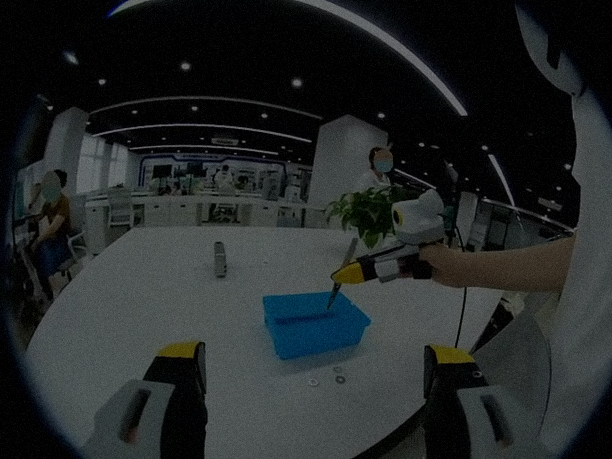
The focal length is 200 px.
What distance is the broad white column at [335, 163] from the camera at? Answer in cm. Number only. 314.4
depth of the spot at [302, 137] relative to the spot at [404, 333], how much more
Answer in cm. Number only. 422.3
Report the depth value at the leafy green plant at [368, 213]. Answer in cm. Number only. 77.7
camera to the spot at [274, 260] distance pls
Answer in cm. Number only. 68.1
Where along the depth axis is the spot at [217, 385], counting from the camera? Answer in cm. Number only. 19.7
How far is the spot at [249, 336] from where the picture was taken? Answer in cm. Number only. 31.2
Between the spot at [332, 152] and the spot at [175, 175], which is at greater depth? spot at [175, 175]
